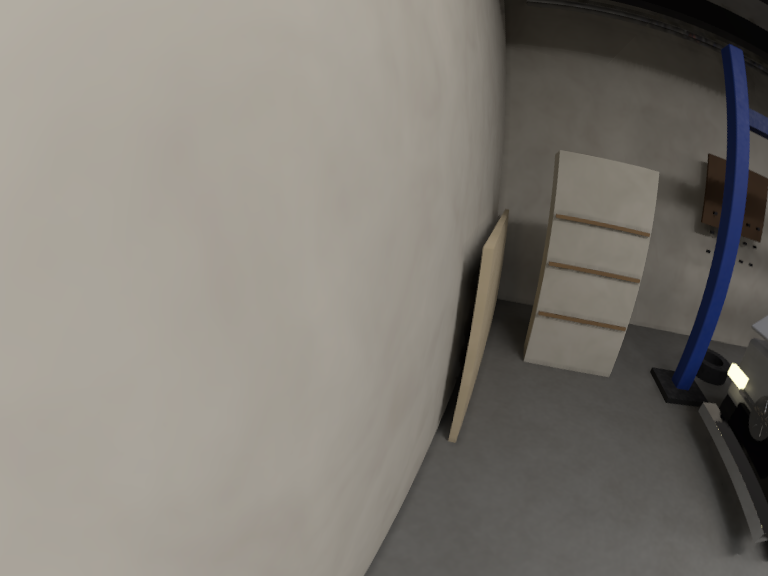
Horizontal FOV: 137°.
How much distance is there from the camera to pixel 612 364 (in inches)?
95.10

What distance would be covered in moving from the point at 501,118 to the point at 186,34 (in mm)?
3544

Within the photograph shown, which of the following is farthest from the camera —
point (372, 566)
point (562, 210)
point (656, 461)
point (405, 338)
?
point (562, 210)

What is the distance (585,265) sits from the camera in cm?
231.1

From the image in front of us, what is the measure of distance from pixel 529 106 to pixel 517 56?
28.37 inches

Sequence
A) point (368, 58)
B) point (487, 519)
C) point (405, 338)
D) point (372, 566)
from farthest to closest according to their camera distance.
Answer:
point (487, 519) → point (372, 566) → point (405, 338) → point (368, 58)

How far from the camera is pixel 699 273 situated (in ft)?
9.532

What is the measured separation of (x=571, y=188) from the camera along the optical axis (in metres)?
2.182

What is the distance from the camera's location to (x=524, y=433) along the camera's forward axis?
191.0cm

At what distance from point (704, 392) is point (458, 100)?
11.880 feet

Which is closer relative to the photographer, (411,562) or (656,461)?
(411,562)

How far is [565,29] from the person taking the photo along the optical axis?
272.8 centimetres

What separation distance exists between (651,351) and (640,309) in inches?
32.92

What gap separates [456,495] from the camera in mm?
1476

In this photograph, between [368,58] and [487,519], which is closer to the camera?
[368,58]

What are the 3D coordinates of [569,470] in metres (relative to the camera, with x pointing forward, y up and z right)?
(1.552, -1.138, 1.157)

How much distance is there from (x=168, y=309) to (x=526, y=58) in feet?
15.039

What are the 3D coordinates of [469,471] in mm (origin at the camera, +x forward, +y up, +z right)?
(1636, -1078, 502)

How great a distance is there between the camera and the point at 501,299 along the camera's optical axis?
426.5 centimetres

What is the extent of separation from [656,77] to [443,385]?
4574 millimetres

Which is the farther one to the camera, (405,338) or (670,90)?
(670,90)

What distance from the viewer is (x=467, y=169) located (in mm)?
1324

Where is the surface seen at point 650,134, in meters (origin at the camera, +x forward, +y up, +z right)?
(2.746, 1.935, 3.359)
